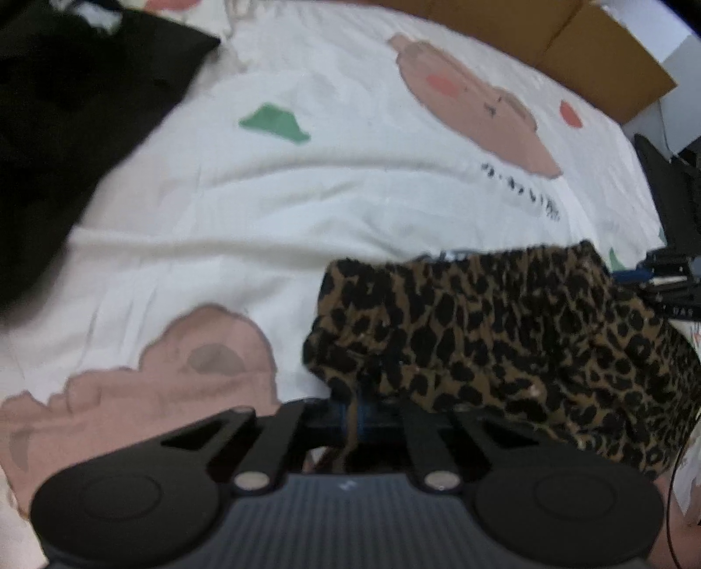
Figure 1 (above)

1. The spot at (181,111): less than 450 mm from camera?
Yep.
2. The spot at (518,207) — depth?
Around 239 mm.
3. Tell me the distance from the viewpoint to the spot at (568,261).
Around 219 mm.
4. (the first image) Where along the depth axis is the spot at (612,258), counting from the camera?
Around 258 mm.
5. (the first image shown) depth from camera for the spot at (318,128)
Around 214 mm.
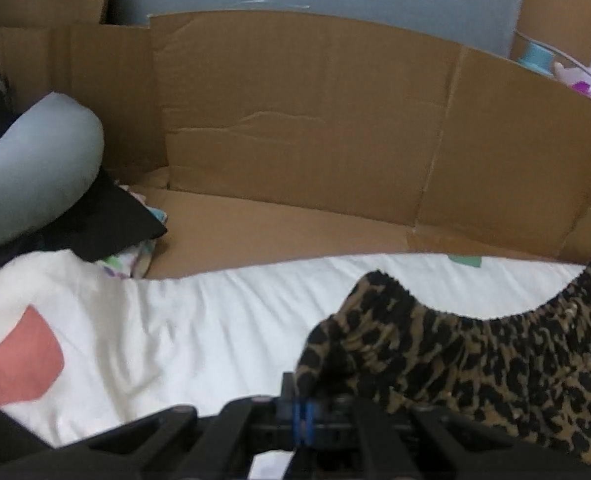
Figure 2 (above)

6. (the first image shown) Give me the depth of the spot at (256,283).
Around 170 mm.
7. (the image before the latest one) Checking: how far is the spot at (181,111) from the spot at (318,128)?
Around 112 mm.
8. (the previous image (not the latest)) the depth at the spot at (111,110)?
Around 150 mm.
